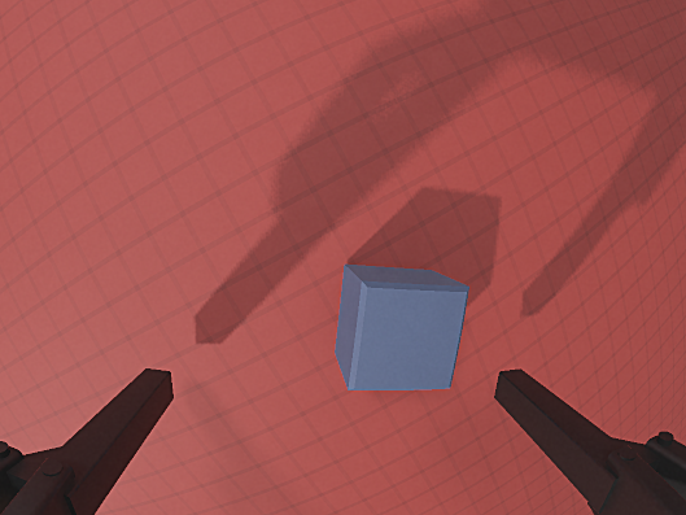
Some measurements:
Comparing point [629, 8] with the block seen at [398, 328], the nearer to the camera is the block seen at [398, 328].
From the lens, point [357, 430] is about 135 millimeters away.
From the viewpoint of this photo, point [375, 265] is 127 millimeters away.
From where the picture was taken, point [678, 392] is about 176 millimeters away.
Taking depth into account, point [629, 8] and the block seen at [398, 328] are 217 millimeters apart.
